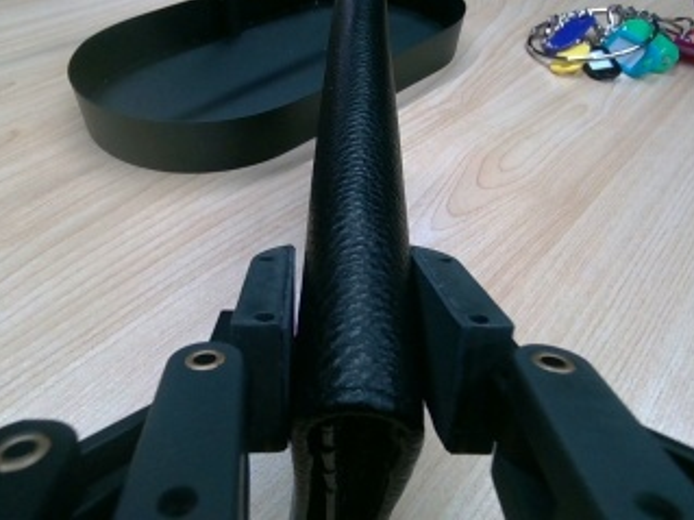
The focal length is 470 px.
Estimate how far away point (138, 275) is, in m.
0.201
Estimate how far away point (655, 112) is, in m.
0.302
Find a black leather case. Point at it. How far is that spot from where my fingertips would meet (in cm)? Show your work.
Where the fingertips would meet: pixel (345, 290), depth ≈ 11.4 cm
Black leather case: pixel (355, 203), depth ≈ 10.6 cm
Ahead = object depth − fingertip depth = 10.6 − 11.4 = -0.8 cm
Right of the fingertips ≈ 0.2 cm
Down from the fingertips ≈ -2.0 cm
Straight-line distance = √(ahead² + right² + down²) = √((-0.8)² + 0.2² + (-2.0)²) = 2.2 cm
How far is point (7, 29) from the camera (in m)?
0.377
